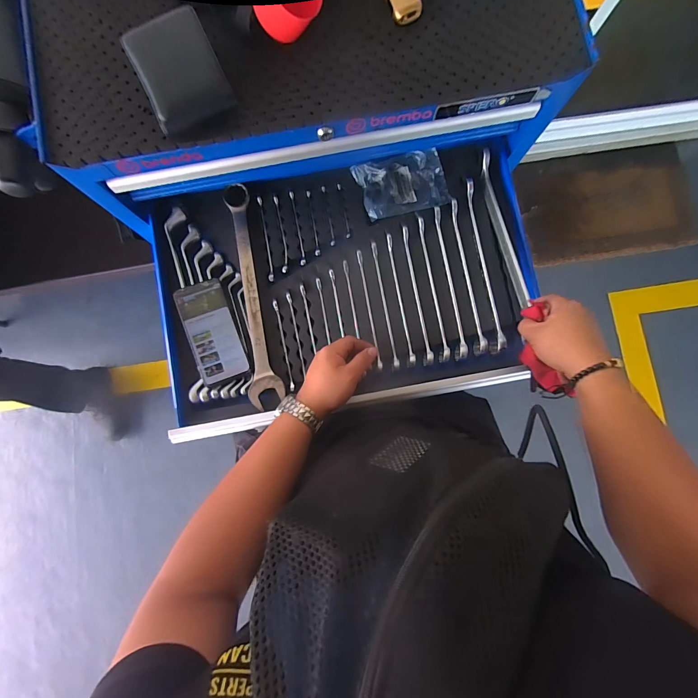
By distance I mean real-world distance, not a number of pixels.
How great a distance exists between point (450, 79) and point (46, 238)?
4.124ft

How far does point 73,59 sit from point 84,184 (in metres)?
0.138

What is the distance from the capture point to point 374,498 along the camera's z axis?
210 mm

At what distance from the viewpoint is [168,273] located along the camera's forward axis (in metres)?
0.535

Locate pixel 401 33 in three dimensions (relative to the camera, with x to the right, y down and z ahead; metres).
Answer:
(0.062, -0.383, 0.420)

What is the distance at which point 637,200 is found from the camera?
4.696 ft

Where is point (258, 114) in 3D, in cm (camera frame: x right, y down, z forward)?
(-10.7, -27.8, 40.3)

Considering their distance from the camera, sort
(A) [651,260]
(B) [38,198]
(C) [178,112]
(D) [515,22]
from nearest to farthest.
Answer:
(C) [178,112] < (D) [515,22] < (B) [38,198] < (A) [651,260]

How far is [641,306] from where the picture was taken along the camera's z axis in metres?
1.355

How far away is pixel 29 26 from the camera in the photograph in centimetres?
40.2

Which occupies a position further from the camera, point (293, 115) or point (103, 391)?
point (103, 391)

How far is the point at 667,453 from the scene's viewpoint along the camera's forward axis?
1.098 feet

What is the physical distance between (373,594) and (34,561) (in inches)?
72.70

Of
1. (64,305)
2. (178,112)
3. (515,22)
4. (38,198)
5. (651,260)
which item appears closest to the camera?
(178,112)

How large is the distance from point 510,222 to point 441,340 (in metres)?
0.218

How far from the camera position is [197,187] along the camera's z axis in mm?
556

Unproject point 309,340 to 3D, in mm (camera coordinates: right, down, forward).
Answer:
(-64, -13, 543)

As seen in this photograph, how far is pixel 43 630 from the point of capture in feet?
4.226

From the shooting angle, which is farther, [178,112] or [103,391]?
[103,391]

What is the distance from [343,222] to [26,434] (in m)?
1.593

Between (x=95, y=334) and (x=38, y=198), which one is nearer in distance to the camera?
(x=38, y=198)

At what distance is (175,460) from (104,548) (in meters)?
0.411

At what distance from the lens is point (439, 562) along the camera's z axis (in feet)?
0.514
